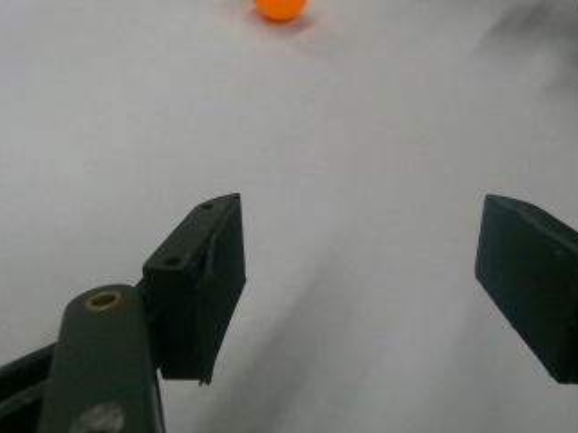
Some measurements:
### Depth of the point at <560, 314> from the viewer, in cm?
7.2 centimeters.

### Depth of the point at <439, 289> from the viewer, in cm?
15.9 centimeters.

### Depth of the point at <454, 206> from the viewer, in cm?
18.6 centimeters.

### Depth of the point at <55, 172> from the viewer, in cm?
17.9 centimeters.

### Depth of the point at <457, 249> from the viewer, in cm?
17.1 centimeters.

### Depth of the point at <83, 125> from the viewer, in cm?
19.7 centimeters.

